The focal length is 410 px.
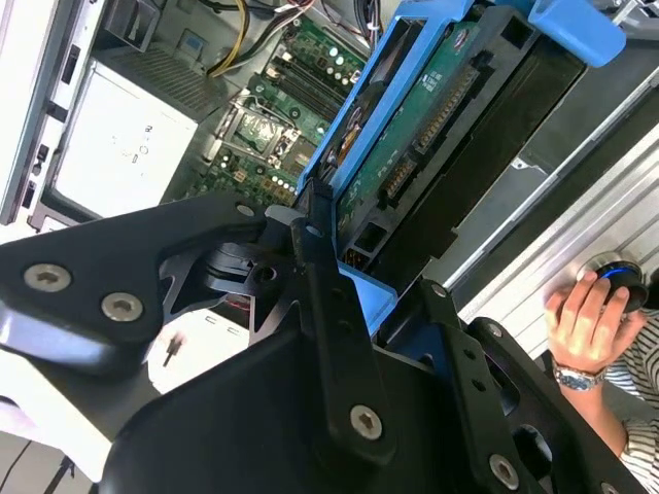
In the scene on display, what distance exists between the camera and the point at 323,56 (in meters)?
0.397

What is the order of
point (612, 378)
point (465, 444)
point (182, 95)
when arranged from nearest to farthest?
point (465, 444), point (182, 95), point (612, 378)

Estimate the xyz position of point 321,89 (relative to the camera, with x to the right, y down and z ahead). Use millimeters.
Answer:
(-6, -155, 406)

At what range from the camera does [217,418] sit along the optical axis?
0.207 feet

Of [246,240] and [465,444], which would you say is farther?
[246,240]

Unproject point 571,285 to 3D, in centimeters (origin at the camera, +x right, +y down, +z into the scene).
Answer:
(32.6, 5.6, 54.1)

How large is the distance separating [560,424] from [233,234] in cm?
9.1

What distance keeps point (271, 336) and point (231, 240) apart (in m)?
0.032

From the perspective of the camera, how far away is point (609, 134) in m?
0.277

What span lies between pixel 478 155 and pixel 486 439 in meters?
0.077

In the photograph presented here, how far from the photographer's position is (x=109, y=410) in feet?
0.210

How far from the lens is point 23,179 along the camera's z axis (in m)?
0.304

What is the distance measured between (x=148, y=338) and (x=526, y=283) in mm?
561

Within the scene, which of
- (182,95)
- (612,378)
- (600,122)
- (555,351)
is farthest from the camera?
(612,378)

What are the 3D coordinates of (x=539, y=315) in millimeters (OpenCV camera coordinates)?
(297, 101, 570)

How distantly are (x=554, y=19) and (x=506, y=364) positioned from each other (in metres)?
0.090

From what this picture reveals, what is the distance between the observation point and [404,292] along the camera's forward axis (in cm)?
13.6

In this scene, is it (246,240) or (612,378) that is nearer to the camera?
(246,240)

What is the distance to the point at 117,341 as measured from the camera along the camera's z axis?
6.5 centimetres

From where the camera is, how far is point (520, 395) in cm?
10.5

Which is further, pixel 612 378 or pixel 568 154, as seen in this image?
pixel 612 378

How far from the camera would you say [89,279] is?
0.072 metres

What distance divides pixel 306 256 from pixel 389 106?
68mm
